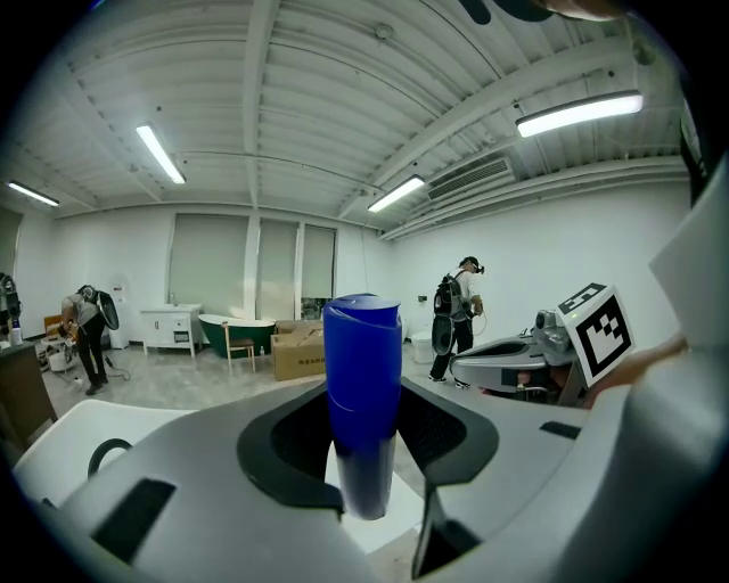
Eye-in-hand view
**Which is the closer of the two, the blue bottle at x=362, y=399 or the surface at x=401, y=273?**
the blue bottle at x=362, y=399

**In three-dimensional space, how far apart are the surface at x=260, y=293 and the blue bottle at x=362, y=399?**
384 centimeters

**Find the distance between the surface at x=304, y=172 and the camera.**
227 centimeters

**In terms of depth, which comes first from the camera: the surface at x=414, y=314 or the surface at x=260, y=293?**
the surface at x=260, y=293

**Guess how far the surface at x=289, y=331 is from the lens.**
272 centimeters

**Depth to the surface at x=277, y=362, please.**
193 centimeters

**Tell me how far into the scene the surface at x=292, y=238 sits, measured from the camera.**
351 centimeters

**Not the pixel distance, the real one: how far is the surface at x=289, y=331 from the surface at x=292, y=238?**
204 centimeters

